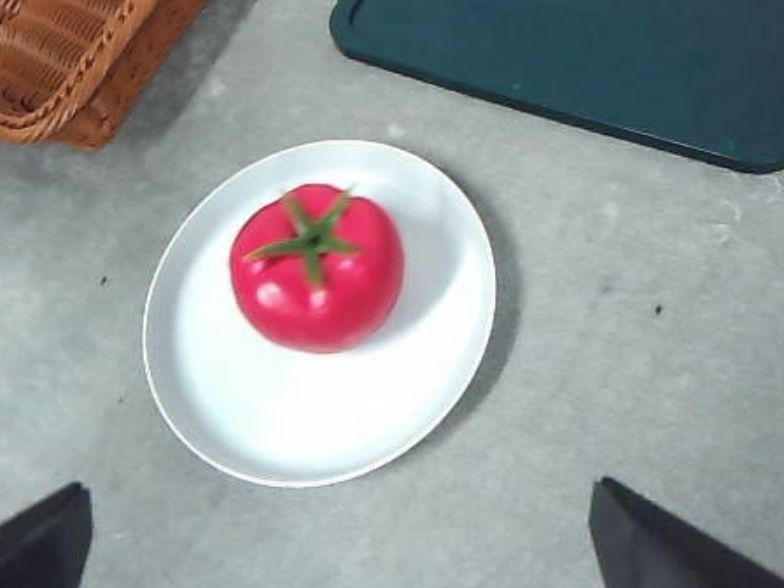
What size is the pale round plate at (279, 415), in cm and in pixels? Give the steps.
Real size: about 18.5 cm
Edge pixels: (187, 444), (451, 181)
Apparent size = sqrt((451 - 187)^2 + (444 - 181)^2) = 373 px
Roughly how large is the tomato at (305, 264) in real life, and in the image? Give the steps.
Real size: about 7.9 cm
Edge pixels: (235, 241), (396, 295)
Apparent size = sqrt((396 - 235)^2 + (295 - 241)^2) = 170 px
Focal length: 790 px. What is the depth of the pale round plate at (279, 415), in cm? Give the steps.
Depth = focal length * real size / apparent size = 790 * 18.5 / 373 = 39.2 cm
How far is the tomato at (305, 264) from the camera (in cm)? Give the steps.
Depth = focal length * real size / apparent size = 790 * 7.9 / 170 = 36.7 cm
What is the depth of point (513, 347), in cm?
37.0
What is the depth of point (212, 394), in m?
0.406
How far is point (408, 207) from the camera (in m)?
0.409
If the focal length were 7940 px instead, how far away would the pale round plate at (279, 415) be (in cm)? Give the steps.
Depth = focal length * real size / apparent size = 7940 * 18.5 / 373 = 393.8 cm
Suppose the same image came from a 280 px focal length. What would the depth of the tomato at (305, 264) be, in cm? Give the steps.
Depth = focal length * real size / apparent size = 280 * 7.9 / 170 = 13.0 cm
